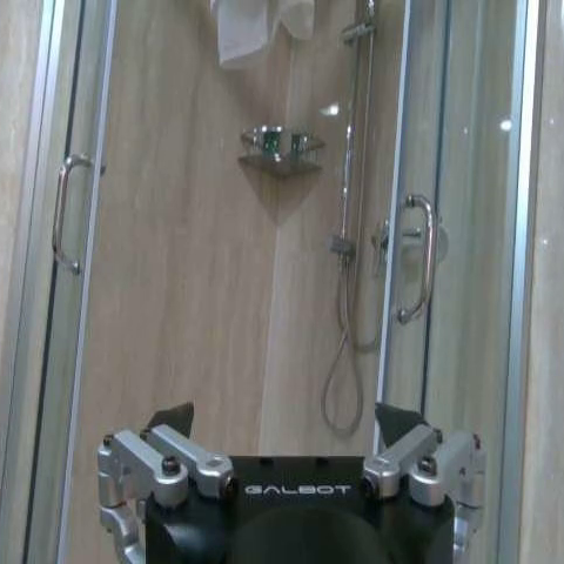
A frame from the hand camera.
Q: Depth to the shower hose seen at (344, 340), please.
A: 121.5 cm
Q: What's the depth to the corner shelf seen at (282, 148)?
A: 140.2 cm
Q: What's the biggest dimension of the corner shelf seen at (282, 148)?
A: 27.4 cm
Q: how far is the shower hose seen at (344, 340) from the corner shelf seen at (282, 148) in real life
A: 57.0 cm
